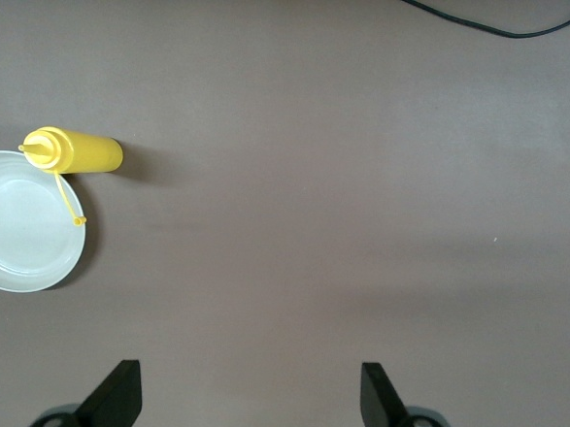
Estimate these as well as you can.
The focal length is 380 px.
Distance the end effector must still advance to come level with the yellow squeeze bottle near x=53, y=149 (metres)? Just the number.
0.224
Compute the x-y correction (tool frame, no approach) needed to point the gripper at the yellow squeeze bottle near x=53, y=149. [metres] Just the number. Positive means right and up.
[-0.211, 0.119]
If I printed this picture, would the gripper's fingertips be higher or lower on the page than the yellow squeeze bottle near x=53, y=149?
lower
